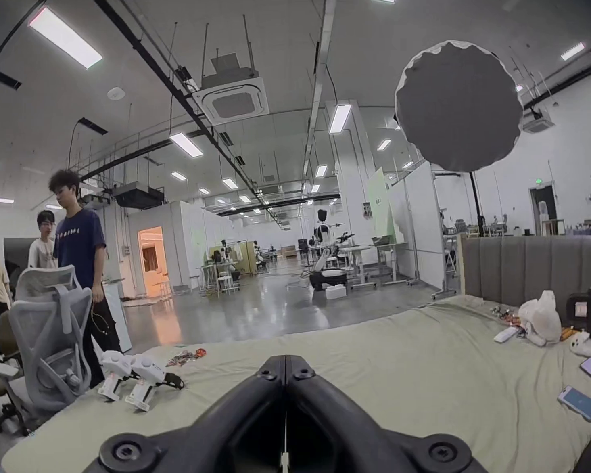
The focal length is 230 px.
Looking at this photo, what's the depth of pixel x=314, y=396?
About 7.1 centimeters.
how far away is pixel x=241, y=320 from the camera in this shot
It's roughly 316.7 centimeters from the lens.
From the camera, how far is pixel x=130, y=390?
I'd estimate 60.2 centimeters.
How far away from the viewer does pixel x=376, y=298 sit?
Looks like 320.3 centimeters.
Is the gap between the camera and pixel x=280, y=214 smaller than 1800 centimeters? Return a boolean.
true
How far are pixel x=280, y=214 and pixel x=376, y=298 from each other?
Roughly 512.6 centimeters.
